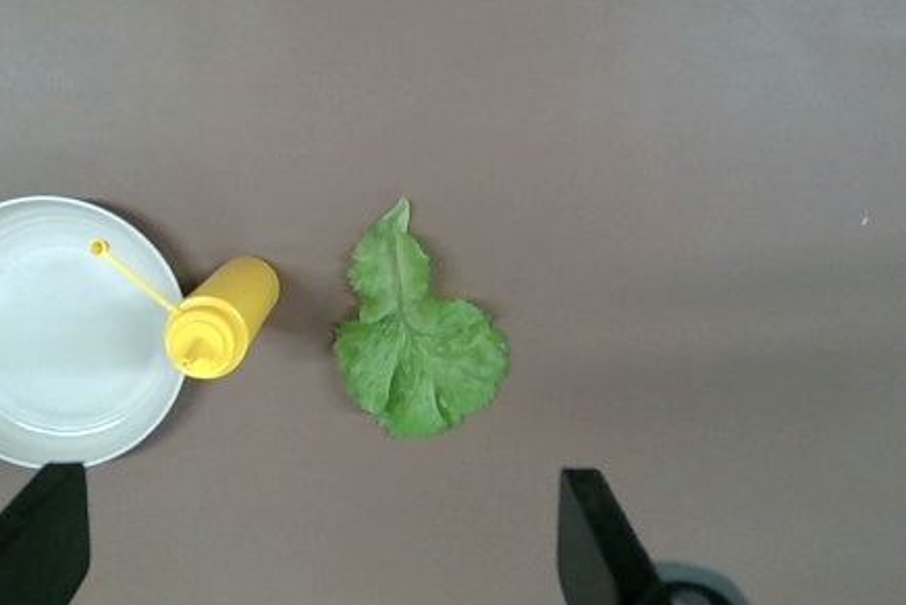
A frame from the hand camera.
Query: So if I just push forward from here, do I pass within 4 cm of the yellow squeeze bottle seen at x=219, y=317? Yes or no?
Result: No.
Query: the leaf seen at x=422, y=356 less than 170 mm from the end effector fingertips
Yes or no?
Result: No.
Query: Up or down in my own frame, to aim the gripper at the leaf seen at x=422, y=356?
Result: Down.
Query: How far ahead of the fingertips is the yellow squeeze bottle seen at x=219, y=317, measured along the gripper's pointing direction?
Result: 11 in.
